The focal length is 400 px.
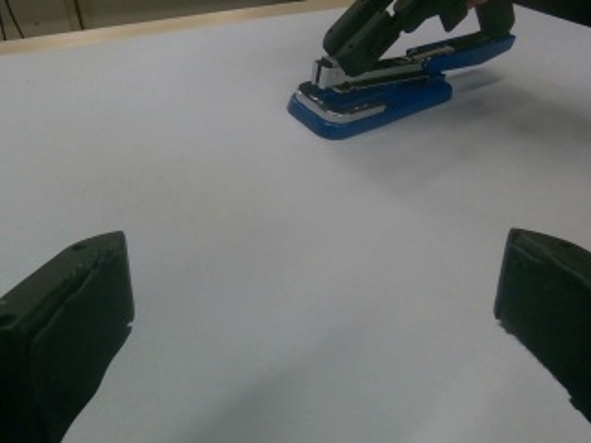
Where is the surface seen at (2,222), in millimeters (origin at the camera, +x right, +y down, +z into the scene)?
(-145, 0, 190)

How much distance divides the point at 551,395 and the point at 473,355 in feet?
0.097

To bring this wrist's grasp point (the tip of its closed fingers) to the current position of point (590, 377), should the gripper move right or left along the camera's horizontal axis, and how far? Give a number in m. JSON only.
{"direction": "right", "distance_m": 0.048}

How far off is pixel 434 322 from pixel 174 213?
0.136m

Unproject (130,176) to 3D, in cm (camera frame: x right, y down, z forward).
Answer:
(-9.5, -2.6, 22.4)

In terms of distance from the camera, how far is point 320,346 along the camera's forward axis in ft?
0.533

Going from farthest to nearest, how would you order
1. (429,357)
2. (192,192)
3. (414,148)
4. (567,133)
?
1. (567,133)
2. (414,148)
3. (192,192)
4. (429,357)

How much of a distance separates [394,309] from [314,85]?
17.2 centimetres

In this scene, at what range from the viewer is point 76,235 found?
189 millimetres

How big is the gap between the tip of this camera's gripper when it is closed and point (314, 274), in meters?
0.076

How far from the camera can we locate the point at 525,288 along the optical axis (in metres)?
0.084

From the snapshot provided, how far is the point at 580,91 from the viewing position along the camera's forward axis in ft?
1.213

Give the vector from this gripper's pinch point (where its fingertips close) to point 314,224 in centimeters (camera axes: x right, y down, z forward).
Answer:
(0.7, -0.6, 9.8)

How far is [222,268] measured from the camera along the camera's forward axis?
0.605 feet

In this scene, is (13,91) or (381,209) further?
(13,91)

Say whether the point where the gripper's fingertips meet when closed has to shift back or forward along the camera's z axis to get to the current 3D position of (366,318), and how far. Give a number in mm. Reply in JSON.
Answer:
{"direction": "forward", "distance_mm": 61}

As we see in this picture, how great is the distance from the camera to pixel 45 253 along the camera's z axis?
0.587 feet

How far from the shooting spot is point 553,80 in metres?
0.382

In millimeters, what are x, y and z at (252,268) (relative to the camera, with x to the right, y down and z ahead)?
(-20, 22, 186)

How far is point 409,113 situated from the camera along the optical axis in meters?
0.302

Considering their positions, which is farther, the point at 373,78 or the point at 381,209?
the point at 373,78

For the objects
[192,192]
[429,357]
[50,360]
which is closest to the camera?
[50,360]

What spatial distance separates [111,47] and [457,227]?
32.2 centimetres

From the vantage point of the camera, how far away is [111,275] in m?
0.080

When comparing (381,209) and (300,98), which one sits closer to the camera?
(381,209)

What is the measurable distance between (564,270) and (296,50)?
35.0 cm

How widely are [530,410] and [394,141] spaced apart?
7.02 inches
